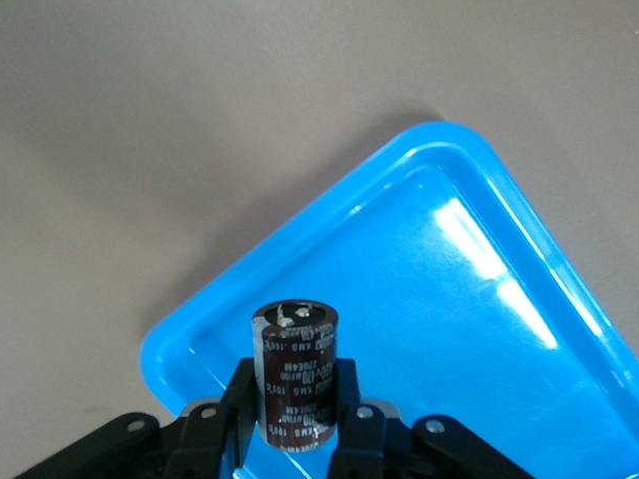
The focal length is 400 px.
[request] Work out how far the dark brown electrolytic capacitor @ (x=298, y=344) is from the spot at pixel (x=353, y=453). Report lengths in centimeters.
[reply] 4.2 centimeters
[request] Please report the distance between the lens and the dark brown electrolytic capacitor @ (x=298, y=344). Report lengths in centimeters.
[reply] 12.8 centimeters
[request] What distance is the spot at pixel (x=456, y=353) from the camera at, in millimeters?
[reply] 278 millimeters
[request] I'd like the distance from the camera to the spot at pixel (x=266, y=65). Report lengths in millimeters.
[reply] 245 millimeters
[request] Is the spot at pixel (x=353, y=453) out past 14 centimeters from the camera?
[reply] nope
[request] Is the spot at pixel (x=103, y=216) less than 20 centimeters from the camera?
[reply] nope
